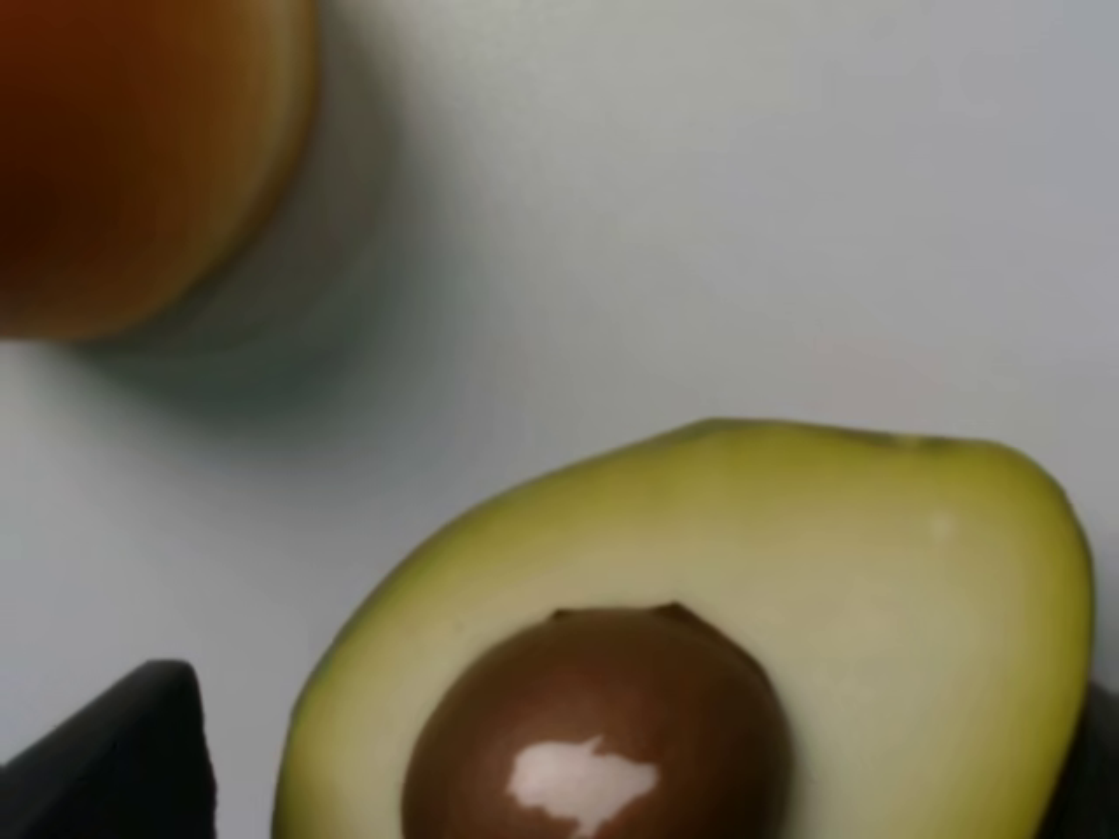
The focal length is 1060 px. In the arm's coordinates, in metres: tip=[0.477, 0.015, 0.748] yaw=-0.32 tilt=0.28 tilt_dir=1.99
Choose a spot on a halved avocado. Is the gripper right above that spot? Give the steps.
Halved avocado: at (700, 630)
Going straight down, the gripper lands at: (585, 686)
Offset right in the picture ≈ 0.012 m
Offset up in the picture ≈ 0.014 m
Picture right, in the arm's axes = (cos(yaw), sin(yaw)) = (cos(-0.32), sin(-0.32)) = (0.949, -0.315)
Picture up, in the arm's axes = (-sin(yaw), cos(yaw)) = (0.315, 0.949)
Move = offset right × picture right + offset up × picture up = 0.012 × (0.949, -0.315) + 0.014 × (0.315, 0.949) = (0.016, 0.010) m
New position = tip + move = (0.477, 0.015) + (0.016, 0.010) = (0.493, 0.025) m
Distance to move = √(0.016² + 0.010²) = 0.019 m
Lined up (within 0.02 m)? 0.019 < 0.02, so yes
